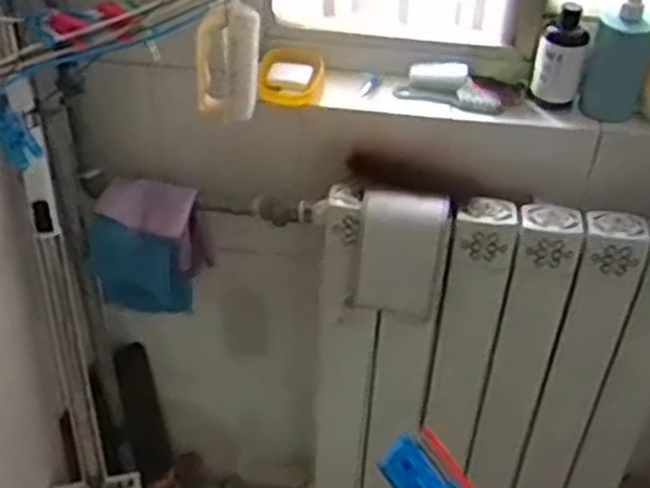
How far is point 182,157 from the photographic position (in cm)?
115.2

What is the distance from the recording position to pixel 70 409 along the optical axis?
126.6 centimetres

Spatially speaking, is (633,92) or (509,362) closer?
(633,92)

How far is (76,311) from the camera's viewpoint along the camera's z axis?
1.207m

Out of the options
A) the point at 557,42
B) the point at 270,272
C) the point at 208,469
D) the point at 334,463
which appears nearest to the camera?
the point at 557,42

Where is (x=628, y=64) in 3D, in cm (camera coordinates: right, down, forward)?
(40.8, -24.1, 111.0)

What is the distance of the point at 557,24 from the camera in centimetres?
111.9

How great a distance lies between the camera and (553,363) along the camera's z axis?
1293 millimetres

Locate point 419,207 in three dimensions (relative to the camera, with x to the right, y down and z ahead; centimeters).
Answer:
(12.7, -4.9, 111.2)

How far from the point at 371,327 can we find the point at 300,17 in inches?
21.38

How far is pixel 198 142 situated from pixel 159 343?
0.472 m

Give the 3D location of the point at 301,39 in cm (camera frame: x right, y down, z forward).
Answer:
(-3.4, -29.6, 121.5)

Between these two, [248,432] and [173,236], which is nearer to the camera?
[173,236]

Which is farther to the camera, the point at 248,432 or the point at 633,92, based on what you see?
the point at 248,432

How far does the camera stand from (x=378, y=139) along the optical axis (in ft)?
3.863

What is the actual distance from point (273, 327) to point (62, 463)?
0.385 meters

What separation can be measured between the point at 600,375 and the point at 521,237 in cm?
32.8

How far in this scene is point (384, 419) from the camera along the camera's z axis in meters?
1.341

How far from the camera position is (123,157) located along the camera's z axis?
1.162m

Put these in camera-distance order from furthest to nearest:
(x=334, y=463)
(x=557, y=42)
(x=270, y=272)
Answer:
(x=334, y=463)
(x=270, y=272)
(x=557, y=42)

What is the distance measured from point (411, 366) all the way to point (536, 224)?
287 millimetres

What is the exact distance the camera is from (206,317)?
4.540 feet

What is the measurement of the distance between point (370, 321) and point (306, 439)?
0.340 meters
